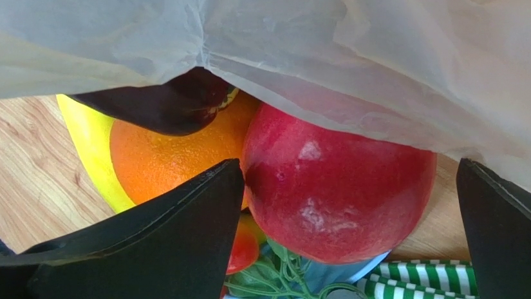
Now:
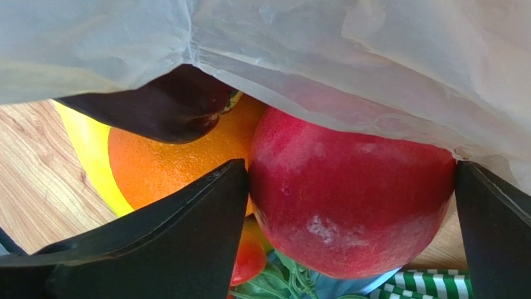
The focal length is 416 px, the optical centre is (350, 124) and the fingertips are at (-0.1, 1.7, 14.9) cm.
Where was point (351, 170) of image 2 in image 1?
[339, 158]
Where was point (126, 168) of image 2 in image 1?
[126, 161]
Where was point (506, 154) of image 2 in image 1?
[477, 145]
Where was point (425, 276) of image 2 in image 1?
[408, 266]
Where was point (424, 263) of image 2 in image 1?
[407, 255]
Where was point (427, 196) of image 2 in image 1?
[408, 182]
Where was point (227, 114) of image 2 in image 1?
[223, 111]
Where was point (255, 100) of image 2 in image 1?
[253, 99]
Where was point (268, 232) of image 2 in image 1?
[262, 217]
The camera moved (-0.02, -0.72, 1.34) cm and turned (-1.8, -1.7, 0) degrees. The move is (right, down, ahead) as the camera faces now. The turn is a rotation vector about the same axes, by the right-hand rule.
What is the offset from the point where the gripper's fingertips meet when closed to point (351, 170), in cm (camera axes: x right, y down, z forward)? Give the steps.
Same point in image 1: (339, 158)
Lens distortion: small
With the camera's turn undone = (339, 158) rotated by (1.8, 1.7, 0) degrees = (351, 145)
Shift in y = 145 - 170 = -25 px
Pixels from centre = 145 - 124 = 21 px
Depth = (focal length · move down - pixels from centre · move ahead) / shift = (416 · (-0.72) - 21 · 1.34) / (-25) = (-299.52 - 28.14) / (-25) = -327.66 / (-25) = 13.1 cm
Right of the camera = (x - centre x) · depth / focal length = (351 - 350) · 13.1 / 416 = 0.0 cm
Down from the camera = (y - centre y) · depth / focal length = (170 - 124) · 13.1 / 416 = 1.4 cm
Offset = (right, down, depth) - fingertips = (0.0, 1.4, 13.1) - (-0.1, 1.7, 14.9) = (0.1, -0.3, -1.8) cm
Between the fingers? maybe
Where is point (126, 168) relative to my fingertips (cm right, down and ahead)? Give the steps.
Same point in image 1: (126, 161)
Lens distortion: small
With the camera's turn undone = (126, 161) rotated by (1.8, 1.7, 0) degrees = (142, 147)
Shift in y = 147 - 168 = -21 px
Pixels from centre = 147 - 124 = 23 px
Depth = (focal length · move down - pixels from centre · move ahead) / shift = (416 · (-0.72) - 23 · 1.34) / (-21) = (-299.52 - 30.82) / (-21) = -330.34 / (-21) = 15.7 cm
Right of the camera = (x - centre x) · depth / focal length = (126 - 350) · 15.7 / 416 = -8.5 cm
Down from the camera = (y - centre y) · depth / focal length = (168 - 124) · 15.7 / 416 = 1.7 cm
Offset = (right, down, depth) - fingertips = (-8.5, 1.7, 15.7) - (-0.1, 1.7, 14.9) = (-8.4, 0.0, 0.8) cm
Between the fingers? no
